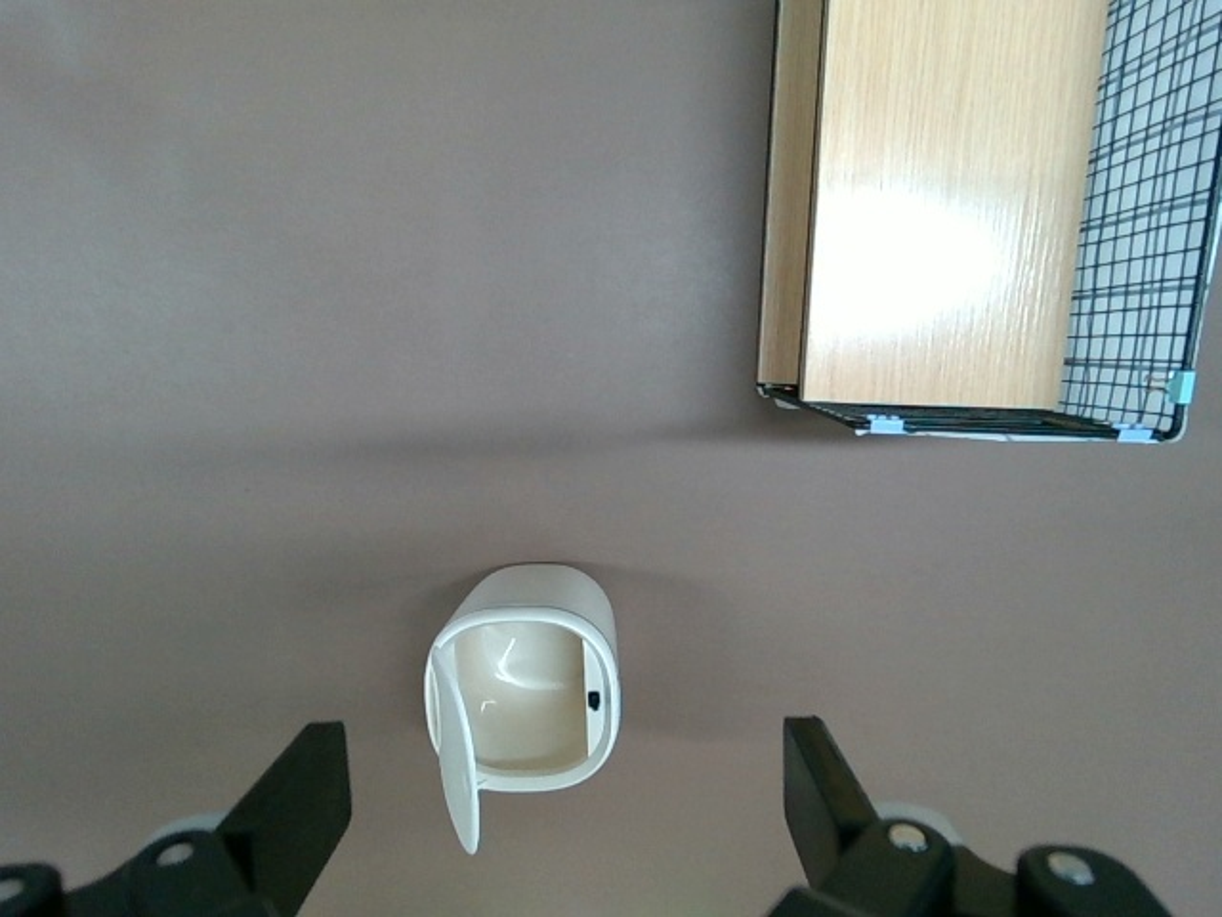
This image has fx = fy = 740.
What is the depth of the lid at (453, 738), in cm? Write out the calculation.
True size ≈ 12.3 cm
Edge pixels: (443, 651), (468, 852)
Size in the image = √((468 − 443)² + (852 − 651)²) = 203 px
Depth = focal length × true size ÷ size in the image = 740 × 12.3 ÷ 203 = 44.8 cm
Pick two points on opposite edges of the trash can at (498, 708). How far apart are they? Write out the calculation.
True size ≈ 13.2 cm
Edge pixels: (426, 714), (618, 699)
Size in the image = √((618 − 426)² + (714 − 699)²) = 193 px
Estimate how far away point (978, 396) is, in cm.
43.8
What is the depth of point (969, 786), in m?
0.640
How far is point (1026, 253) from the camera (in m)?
0.427
